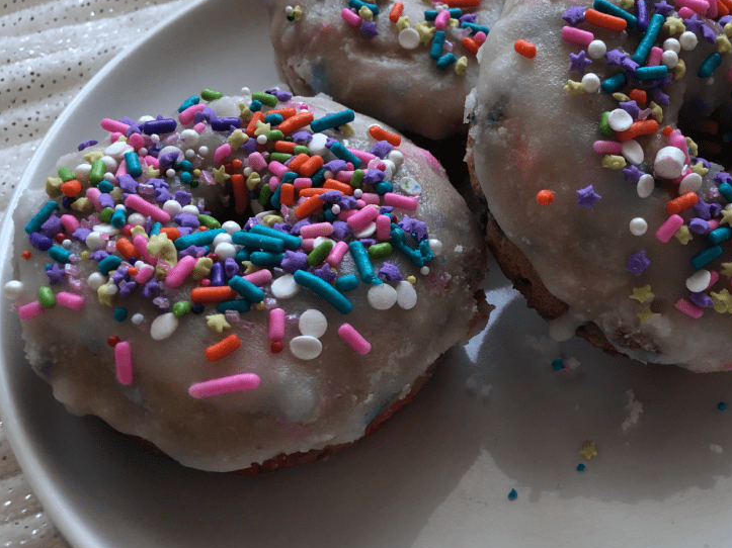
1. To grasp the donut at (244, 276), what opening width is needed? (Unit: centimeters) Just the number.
7.7
